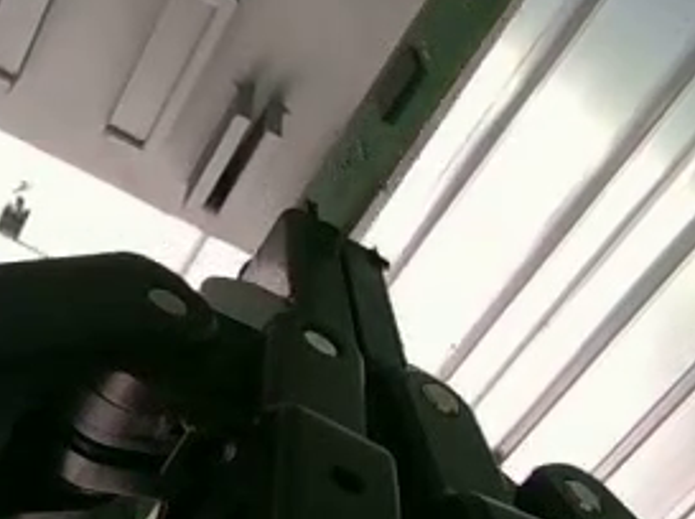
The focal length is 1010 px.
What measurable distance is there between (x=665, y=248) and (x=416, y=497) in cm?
26.0

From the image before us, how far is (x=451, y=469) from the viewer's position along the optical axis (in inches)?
4.55

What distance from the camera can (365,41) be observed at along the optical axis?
0.31 meters

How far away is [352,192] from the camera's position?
0.574ft

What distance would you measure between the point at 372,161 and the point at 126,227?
18.1 centimetres

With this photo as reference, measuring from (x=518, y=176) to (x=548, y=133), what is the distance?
17 mm

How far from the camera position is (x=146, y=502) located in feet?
0.37

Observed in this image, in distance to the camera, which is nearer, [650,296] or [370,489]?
[370,489]

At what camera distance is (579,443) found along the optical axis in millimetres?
387

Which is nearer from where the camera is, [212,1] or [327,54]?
[212,1]

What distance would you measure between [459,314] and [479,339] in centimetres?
1.4

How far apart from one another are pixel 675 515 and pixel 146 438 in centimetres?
34.2

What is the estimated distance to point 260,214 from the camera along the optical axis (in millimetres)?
329

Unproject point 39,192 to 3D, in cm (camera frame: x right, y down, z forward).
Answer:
(-10.3, -2.2, 33.0)

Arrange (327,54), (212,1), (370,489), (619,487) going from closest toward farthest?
(370,489)
(212,1)
(327,54)
(619,487)

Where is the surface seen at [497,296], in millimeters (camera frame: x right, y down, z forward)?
(51, 13, 358)

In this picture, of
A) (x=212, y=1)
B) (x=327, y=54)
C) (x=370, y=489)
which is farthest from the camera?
(x=327, y=54)

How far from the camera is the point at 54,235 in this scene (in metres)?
0.34

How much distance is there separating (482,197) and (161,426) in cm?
23.9

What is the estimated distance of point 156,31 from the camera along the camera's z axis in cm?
29.1

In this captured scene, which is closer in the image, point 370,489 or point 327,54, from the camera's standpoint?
point 370,489

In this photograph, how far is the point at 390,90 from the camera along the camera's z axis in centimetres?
18.4

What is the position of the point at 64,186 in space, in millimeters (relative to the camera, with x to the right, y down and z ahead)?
(-94, -24, 329)
